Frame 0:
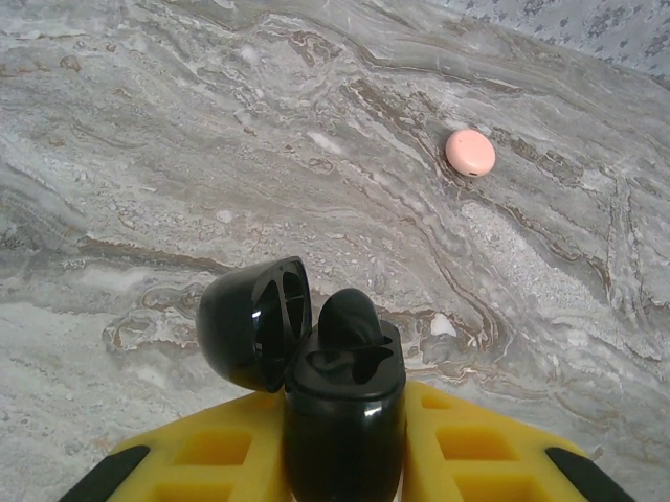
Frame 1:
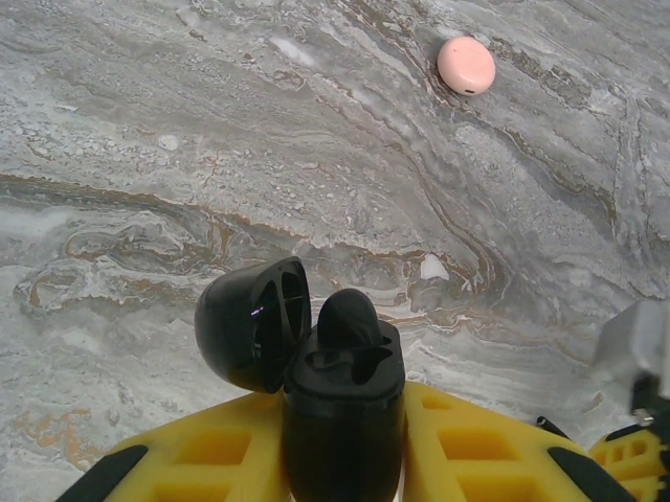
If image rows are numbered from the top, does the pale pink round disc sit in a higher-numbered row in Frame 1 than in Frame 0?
No

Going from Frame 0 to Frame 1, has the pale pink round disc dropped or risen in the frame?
Risen

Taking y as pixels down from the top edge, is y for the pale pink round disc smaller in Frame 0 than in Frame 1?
No

